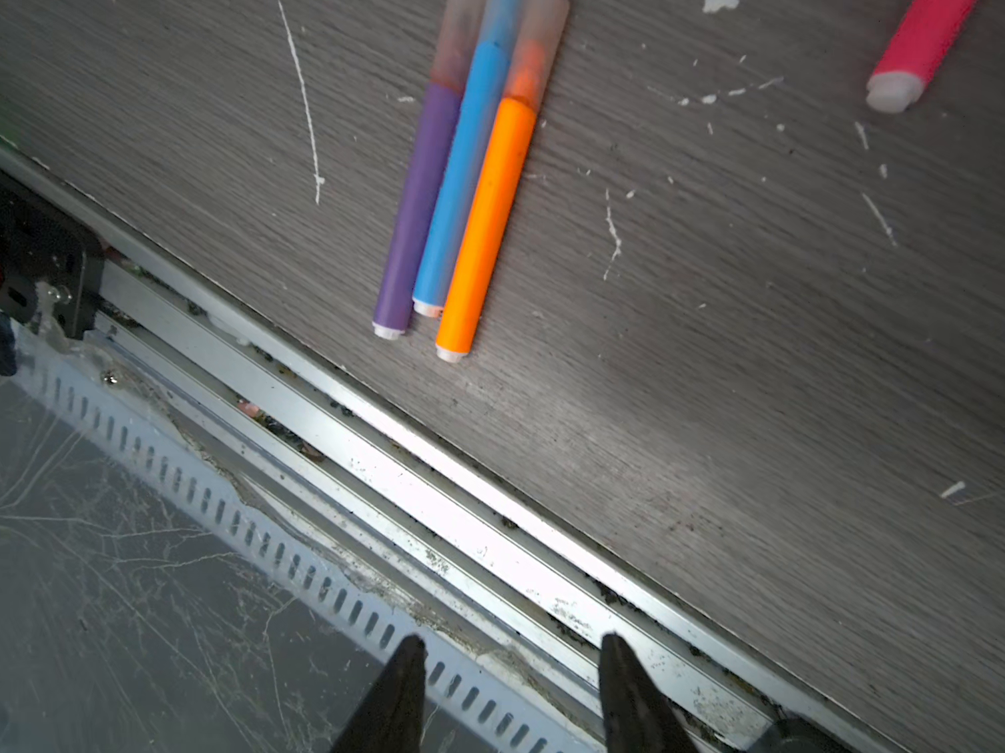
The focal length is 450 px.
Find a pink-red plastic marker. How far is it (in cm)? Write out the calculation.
Pixel: (928, 31)
Endpoints: (894, 35), (941, 61)
Apparent size = √((941 - 894)² + (61 - 35)²) = 54 px
Real size ≈ 1.5 cm
Distance from the camera = focal length · real size / apparent size = 450 · 1.5 / 54 = 12.5 cm
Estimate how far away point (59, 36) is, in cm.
23.4
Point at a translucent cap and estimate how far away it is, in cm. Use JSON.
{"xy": [457, 39], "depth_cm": 17.2}
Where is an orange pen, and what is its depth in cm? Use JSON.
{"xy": [470, 267], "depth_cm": 18.4}
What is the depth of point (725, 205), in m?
0.17
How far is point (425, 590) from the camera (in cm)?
23.8
